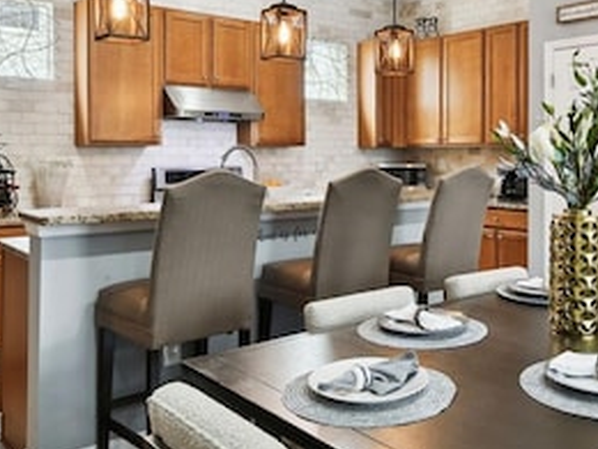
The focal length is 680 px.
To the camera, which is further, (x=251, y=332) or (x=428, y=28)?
(x=428, y=28)

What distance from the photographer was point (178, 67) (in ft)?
16.7

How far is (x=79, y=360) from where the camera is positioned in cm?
291

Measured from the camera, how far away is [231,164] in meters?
5.70

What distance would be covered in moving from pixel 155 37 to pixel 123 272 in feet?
8.41

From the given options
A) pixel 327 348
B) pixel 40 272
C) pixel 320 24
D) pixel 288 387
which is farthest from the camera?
pixel 320 24

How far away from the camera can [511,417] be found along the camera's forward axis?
1.29 meters

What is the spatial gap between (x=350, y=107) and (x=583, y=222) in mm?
4793

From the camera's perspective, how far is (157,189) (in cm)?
541

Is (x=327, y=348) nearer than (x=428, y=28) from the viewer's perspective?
Yes

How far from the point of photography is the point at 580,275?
1749 millimetres

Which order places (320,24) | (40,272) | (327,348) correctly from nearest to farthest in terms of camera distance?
(327,348)
(40,272)
(320,24)

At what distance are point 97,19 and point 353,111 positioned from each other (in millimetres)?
3842

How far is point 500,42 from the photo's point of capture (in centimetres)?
517

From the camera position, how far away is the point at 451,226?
3.10 meters

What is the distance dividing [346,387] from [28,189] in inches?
156

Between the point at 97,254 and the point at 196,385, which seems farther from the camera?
the point at 97,254

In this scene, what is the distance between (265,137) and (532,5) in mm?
2356

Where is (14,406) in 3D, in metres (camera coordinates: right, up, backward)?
(-1.12, -0.71, -3.10)

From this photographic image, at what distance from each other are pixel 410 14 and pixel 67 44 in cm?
325

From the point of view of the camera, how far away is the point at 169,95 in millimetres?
5054

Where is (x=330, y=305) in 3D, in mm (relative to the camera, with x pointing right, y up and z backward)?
(105, -234, -2085)

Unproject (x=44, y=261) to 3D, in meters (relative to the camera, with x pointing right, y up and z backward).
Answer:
(-0.93, -0.12, -2.77)
